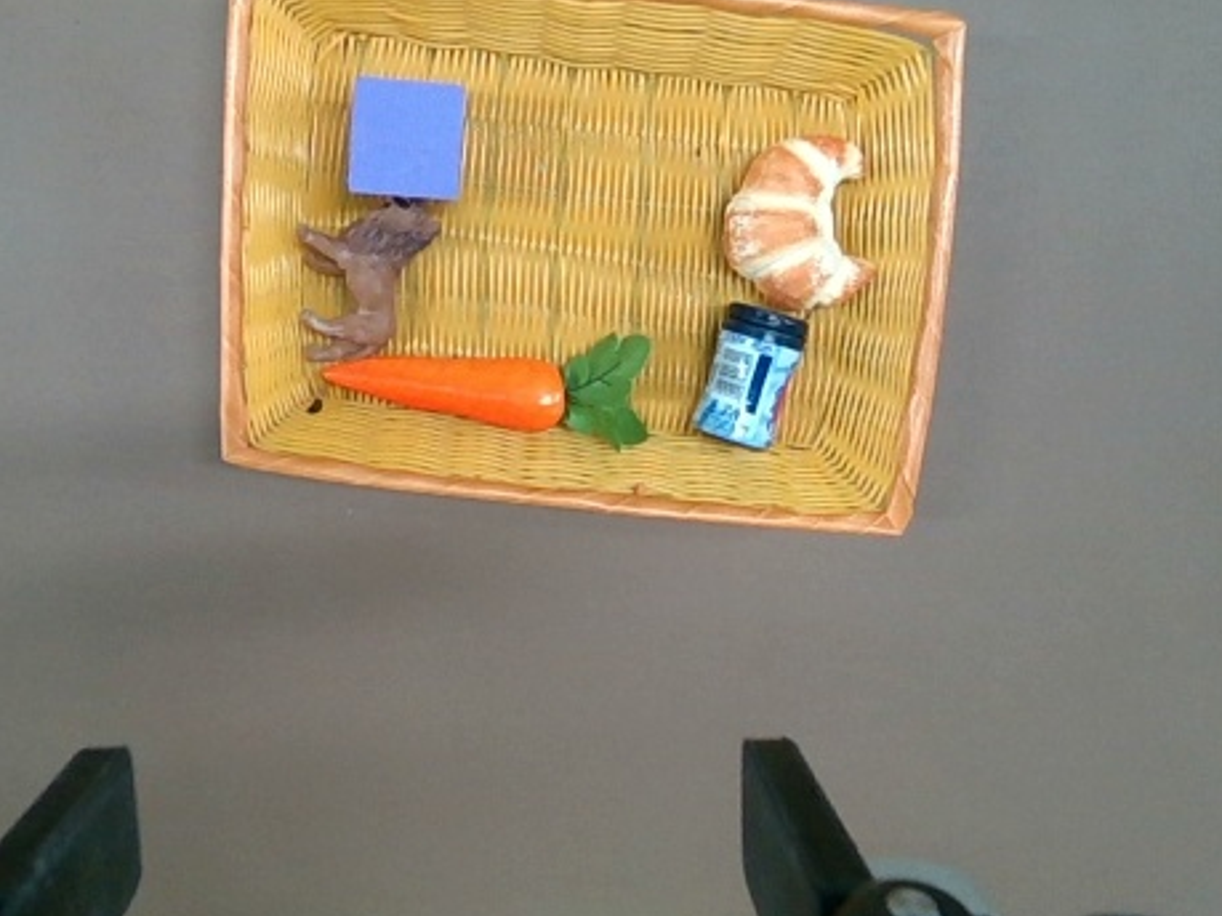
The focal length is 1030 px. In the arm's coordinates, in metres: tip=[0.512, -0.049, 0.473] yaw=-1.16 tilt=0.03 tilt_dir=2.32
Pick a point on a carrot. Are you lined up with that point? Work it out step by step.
Carrot: pixel (515, 392)
Spot straight below the gripper: (507, 390)
Error right in the image ≈ 0.004 m
Error up in the image ≈ -0.001 m
Image right, in the arm's axes = (cos(yaw), sin(yaw)) = (cos(-1.16), sin(-1.16)) = (0.399, -0.917)
Image up, in the arm's axes = (-sin(yaw), cos(yaw)) = (0.917, 0.399)
Move = error right × image right + error up × image up = 0.004 × (0.399, -0.917) + (-0.001) × (0.917, 0.399) = (0.001, -0.004) m
Target = tip + move = (0.512, -0.049) + (0.001, -0.004) = (0.513, -0.053) m
Distance to move = √(0.001² + (-0.004)²) = 0.004 m
Lined up (within 0.02 m)? 0.004 < 0.02, so yes
